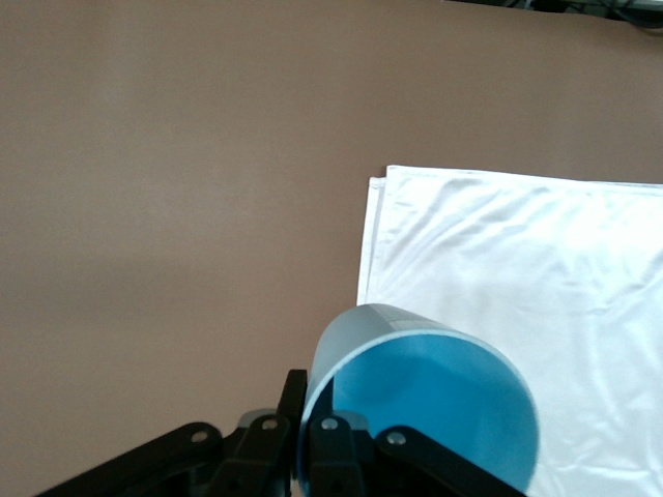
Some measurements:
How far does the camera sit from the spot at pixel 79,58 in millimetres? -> Somewhere near 435 mm.
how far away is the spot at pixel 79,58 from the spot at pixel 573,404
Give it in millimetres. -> Somewhere around 695 mm.
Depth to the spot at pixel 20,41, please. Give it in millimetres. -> Close to 431 mm.
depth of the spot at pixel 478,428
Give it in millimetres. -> Somewhere near 172 mm.
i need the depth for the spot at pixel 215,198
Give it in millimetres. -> Close to 451 mm.
